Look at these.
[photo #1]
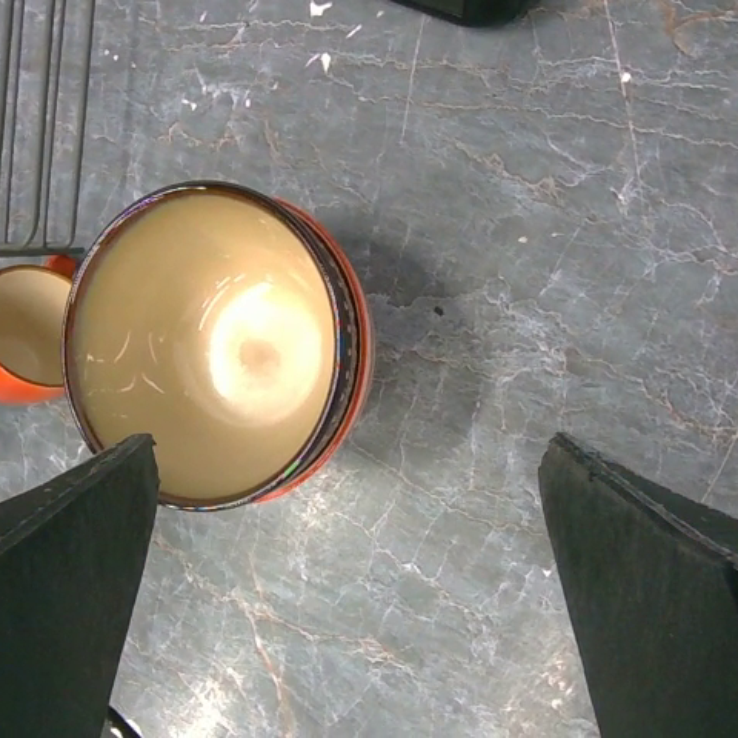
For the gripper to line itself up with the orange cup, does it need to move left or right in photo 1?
left
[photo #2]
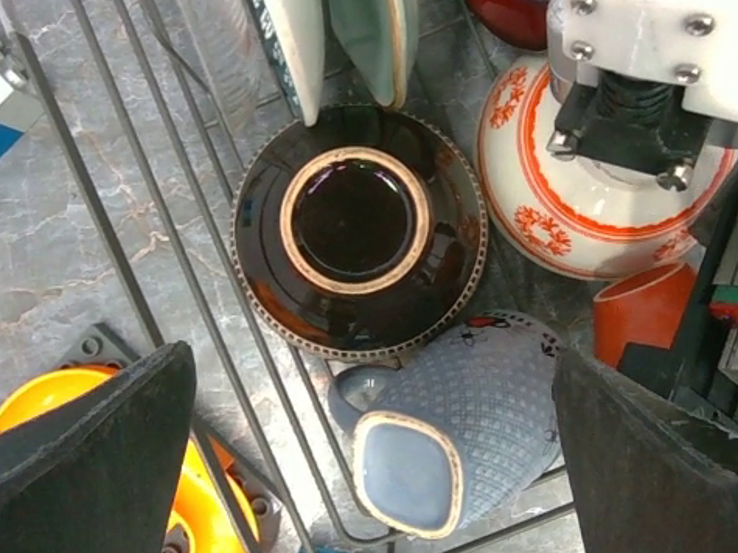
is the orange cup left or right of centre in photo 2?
right
